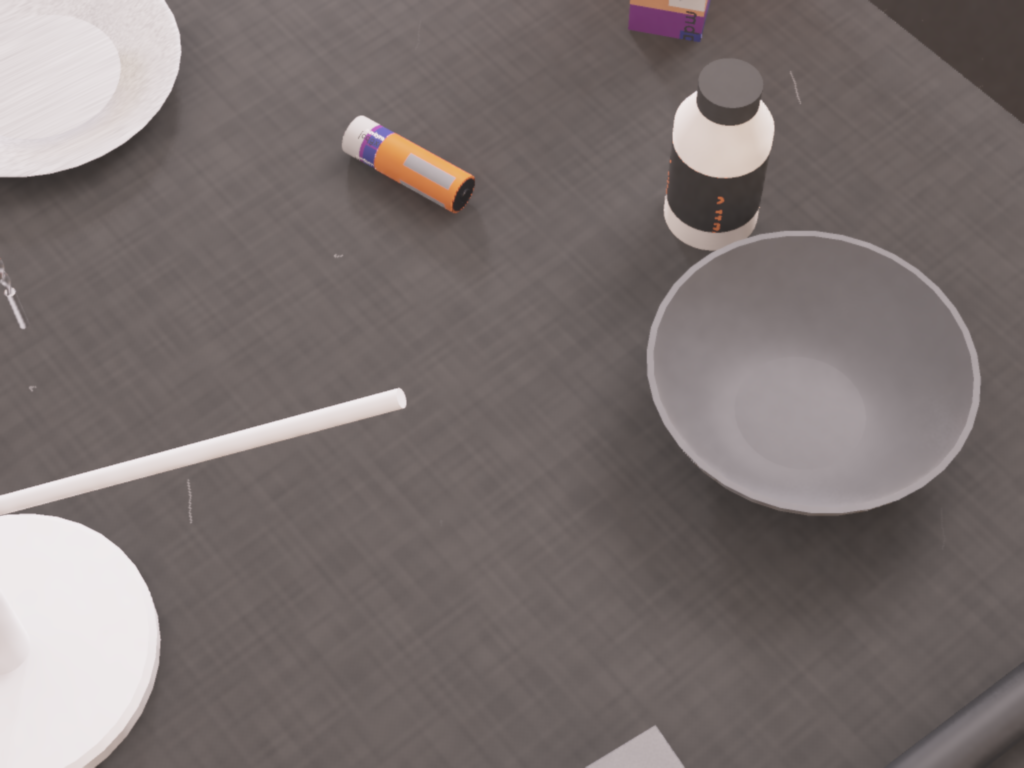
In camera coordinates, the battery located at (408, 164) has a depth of 89 cm.
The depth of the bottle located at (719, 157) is 83 cm.
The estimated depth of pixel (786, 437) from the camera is 83 cm.
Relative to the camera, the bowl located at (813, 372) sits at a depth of 85 cm.
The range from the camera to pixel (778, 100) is 94 cm.
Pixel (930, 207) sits 90 cm from the camera.
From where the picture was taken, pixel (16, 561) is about 78 cm away.
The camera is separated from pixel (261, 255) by 89 cm.
